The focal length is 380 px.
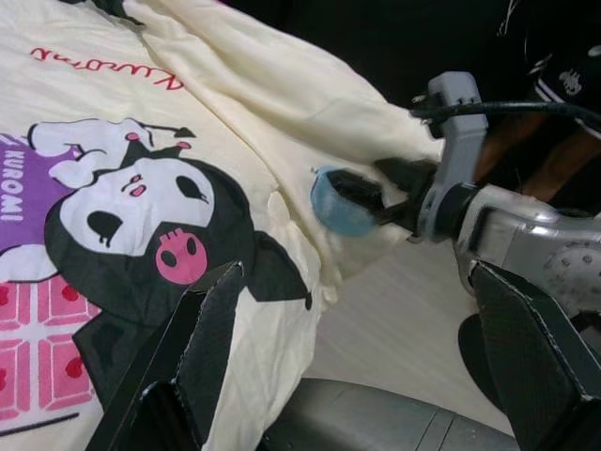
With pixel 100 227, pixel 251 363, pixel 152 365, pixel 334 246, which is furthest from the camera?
pixel 334 246

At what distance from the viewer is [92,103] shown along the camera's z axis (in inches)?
12.12

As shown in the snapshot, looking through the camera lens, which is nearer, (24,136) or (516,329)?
(516,329)

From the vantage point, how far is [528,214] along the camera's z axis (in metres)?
0.255

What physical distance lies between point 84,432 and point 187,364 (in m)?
0.141

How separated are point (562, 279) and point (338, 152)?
22.6 cm

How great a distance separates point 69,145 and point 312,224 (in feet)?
0.678

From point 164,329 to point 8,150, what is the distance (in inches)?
8.76

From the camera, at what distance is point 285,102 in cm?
39.2

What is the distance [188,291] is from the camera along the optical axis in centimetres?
8.7

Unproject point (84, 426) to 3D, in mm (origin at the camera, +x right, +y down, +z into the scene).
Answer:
(-99, 91, 170)

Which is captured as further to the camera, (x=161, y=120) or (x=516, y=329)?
(x=161, y=120)

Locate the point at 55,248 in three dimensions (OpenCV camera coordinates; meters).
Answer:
(-0.130, 0.014, 0.199)

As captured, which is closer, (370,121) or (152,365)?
(152,365)

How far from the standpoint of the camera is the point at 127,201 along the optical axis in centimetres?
23.8

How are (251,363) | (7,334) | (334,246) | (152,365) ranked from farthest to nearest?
(334,246), (251,363), (7,334), (152,365)

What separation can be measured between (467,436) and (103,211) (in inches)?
11.34

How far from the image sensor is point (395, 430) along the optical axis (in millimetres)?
284

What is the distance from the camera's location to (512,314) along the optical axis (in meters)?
0.084

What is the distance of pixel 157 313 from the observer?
0.217 metres

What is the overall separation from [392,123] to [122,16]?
326mm

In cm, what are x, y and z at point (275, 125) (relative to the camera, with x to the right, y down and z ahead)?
(-3.1, -10.0, 39.6)

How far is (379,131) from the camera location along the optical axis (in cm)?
36.6
